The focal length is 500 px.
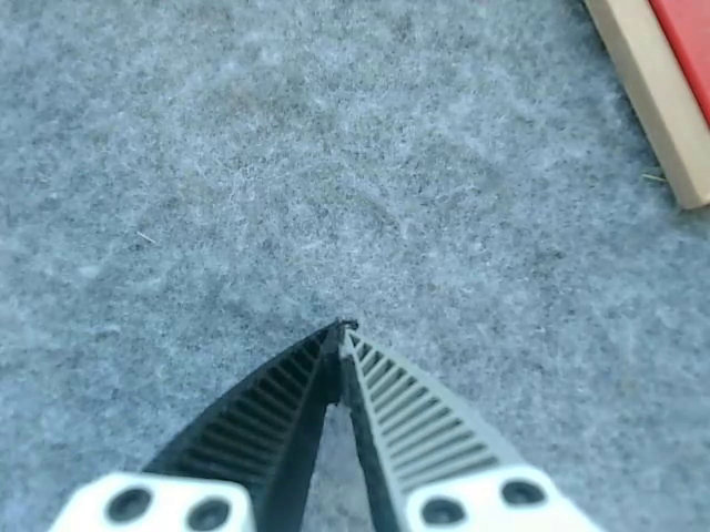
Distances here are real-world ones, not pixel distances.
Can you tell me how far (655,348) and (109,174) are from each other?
5.97 inches

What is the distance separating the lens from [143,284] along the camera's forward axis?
136 mm

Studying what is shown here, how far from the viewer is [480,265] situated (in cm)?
13.2

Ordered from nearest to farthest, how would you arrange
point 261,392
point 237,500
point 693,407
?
1. point 237,500
2. point 261,392
3. point 693,407

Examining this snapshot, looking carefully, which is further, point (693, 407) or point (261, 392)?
point (693, 407)

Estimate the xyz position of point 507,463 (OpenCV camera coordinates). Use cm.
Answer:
(2.4, 3.1, 7.8)

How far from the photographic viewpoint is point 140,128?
14.0 centimetres

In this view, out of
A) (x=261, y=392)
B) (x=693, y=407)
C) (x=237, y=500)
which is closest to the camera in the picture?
(x=237, y=500)

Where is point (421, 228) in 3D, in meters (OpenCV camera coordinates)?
(0.018, -0.010, 0.134)

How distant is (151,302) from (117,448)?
0.127 ft

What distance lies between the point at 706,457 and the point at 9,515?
17.9 cm

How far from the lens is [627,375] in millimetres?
127

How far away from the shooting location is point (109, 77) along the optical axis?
0.468 feet

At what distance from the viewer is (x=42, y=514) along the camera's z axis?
130 mm

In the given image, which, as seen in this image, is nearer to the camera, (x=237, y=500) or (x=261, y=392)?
(x=237, y=500)

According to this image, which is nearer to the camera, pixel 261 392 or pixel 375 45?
pixel 261 392

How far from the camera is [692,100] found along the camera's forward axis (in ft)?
0.407

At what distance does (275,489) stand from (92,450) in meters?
0.076

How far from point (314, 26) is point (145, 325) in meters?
0.095

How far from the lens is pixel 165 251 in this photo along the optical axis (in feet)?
0.447

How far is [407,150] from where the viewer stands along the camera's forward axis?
0.446 ft

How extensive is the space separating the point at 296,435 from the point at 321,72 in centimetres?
9.7

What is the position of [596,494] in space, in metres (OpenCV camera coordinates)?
(0.060, 0.056, 0.124)
